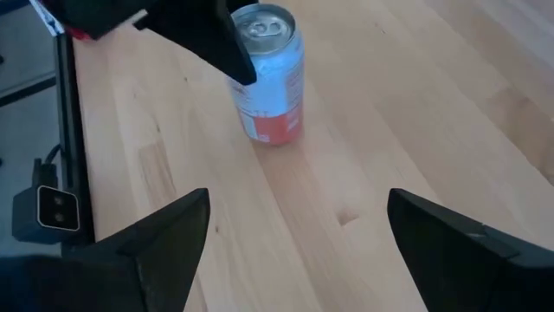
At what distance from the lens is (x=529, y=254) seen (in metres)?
0.060

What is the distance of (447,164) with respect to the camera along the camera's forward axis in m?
0.274

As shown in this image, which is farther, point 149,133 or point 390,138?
point 149,133

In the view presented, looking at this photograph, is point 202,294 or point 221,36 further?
point 202,294

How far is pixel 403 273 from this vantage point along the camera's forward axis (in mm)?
241

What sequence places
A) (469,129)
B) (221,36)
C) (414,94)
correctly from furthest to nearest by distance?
(414,94) > (469,129) > (221,36)

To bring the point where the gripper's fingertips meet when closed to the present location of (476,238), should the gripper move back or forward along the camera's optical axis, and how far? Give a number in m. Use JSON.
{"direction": "back", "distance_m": 0.041}

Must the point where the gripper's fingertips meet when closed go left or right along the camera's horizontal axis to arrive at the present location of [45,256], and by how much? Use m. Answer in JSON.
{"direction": "left", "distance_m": 0.042}

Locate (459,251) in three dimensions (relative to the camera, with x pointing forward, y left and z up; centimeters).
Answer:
(7.2, -4.7, -2.5)

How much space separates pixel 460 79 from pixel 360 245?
0.217m

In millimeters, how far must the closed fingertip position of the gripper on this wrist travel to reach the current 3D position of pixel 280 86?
126

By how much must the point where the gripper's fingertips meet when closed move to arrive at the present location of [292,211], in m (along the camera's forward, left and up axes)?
(0.167, -0.005, -0.035)

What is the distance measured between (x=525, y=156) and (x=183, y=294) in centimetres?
32.6

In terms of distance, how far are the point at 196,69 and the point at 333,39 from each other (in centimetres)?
18.2

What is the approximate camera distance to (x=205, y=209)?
0.097m

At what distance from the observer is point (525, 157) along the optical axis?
10.51 inches

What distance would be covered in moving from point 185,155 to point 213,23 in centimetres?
18.0

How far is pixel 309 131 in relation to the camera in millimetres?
310

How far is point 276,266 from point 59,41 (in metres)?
0.462

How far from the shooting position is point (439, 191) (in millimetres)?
265

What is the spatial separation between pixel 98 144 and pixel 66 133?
5.1cm

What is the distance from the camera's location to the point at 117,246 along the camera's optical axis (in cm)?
6.2

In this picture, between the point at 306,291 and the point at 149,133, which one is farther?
the point at 149,133

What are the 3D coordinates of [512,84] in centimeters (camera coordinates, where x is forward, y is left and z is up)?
(30.0, -25.2, 7.7)

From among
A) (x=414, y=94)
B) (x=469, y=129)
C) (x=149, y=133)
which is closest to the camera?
(x=469, y=129)

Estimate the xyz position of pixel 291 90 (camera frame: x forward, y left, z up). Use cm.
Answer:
(22.3, -1.2, 5.2)

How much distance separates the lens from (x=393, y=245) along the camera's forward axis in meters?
0.251
